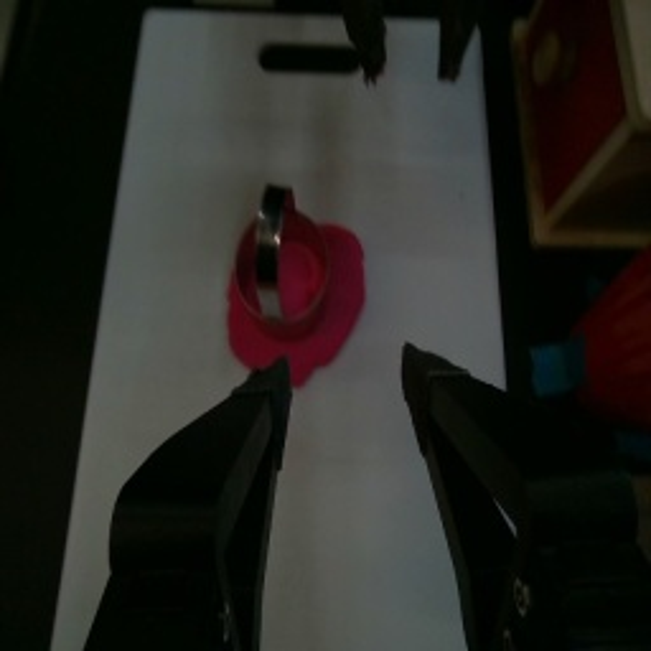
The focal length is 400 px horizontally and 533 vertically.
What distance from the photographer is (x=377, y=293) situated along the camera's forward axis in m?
0.271

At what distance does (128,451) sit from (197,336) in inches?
2.69

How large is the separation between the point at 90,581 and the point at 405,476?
193 millimetres

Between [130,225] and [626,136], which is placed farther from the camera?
[130,225]

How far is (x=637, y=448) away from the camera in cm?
24.4

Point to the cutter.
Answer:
(280, 225)

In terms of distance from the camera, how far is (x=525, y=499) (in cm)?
7.1

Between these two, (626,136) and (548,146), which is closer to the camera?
(626,136)

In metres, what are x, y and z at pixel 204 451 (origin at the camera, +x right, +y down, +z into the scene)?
(-0.025, 0.020, 0.085)

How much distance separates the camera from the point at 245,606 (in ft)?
0.324

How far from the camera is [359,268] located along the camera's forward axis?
27.2 centimetres

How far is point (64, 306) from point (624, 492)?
31.0 cm

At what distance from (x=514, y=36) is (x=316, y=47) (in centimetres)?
16.0

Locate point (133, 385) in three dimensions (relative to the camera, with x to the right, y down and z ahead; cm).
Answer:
(-12.4, 2.9, 25.9)

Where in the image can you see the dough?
[288, 311]

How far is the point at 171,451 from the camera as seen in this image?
0.085 m

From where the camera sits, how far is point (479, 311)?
26.6 cm

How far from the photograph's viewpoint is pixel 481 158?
294 mm
